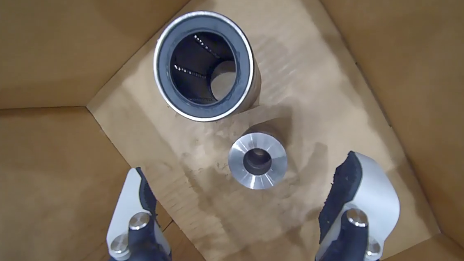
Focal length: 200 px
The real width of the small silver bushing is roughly 3.8 cm.
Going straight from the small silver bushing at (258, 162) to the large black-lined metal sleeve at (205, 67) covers 7.7 cm.
